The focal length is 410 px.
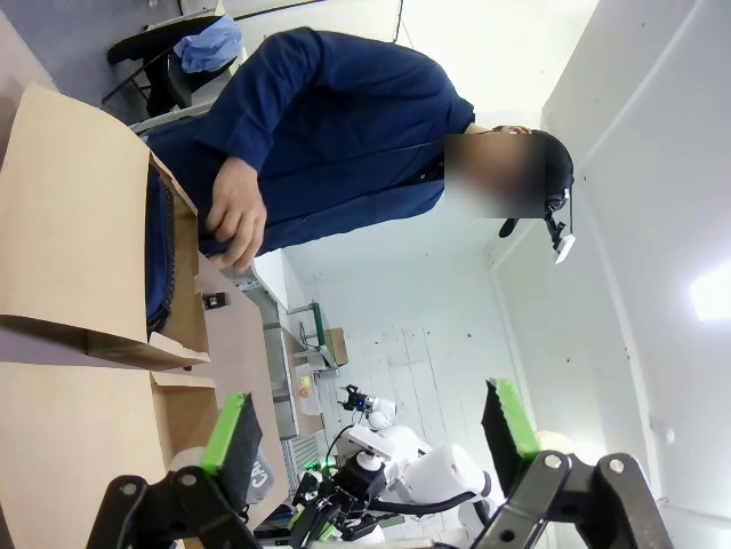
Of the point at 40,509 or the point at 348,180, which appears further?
the point at 348,180

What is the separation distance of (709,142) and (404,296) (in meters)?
2.699

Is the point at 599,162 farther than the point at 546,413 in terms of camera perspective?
No

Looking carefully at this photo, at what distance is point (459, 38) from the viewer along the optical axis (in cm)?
221.5

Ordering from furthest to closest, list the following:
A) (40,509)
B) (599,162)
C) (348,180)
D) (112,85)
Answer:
(599,162) → (112,85) → (348,180) → (40,509)

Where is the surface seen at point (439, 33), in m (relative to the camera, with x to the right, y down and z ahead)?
(0.453, -1.508, 2.204)

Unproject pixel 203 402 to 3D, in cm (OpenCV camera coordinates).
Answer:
(-22.7, 17.1, 53.8)

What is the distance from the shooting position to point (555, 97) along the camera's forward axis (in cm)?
254.8

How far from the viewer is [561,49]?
2224 mm

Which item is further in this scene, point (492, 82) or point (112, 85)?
point (492, 82)

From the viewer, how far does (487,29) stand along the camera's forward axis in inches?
83.67

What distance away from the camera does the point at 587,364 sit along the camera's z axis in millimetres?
2475

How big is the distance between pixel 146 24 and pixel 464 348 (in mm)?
3408

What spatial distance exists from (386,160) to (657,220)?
183.5 cm

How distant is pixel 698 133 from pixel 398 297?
2696 millimetres

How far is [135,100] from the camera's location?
187.3cm

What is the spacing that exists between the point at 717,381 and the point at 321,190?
6.409 ft

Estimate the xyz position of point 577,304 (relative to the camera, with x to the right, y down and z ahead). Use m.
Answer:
(1.452, 0.165, 2.586)

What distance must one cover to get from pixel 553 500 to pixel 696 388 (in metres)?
2.212

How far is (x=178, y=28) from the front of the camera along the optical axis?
1611 mm

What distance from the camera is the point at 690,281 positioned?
1.586m

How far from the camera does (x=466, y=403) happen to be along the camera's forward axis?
3.195 metres

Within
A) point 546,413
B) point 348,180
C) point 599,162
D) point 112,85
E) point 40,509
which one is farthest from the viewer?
point 546,413
